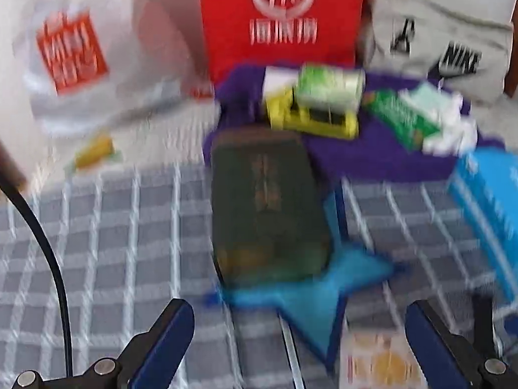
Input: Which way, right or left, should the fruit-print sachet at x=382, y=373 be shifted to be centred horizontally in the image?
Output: Left
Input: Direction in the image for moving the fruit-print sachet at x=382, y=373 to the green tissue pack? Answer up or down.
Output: Up
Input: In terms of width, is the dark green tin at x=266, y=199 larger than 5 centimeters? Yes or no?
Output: Yes
